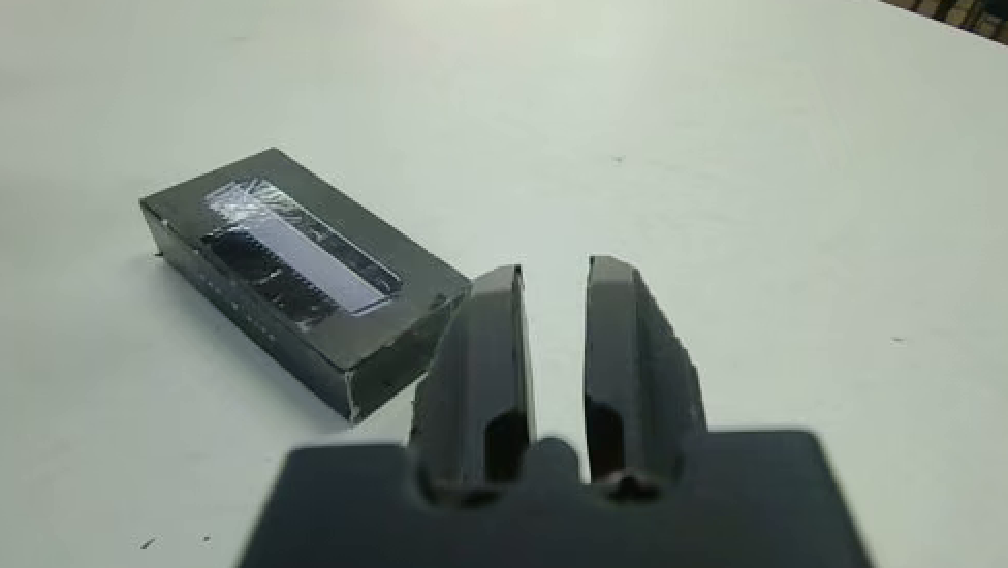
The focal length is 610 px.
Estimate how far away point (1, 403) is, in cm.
18.4
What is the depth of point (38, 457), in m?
0.173
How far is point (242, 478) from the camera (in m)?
0.176
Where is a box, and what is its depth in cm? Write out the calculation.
Pixel: (321, 279)
Edge pixels: (244, 330), (352, 202)
Span in the image = sqrt((352 - 244)^2 + (330 - 202)^2) = 167 px
Actual span: about 5.9 cm
Depth = focal length * actual span / span in the image = 610 * 5.9 / 167 = 21.6 cm
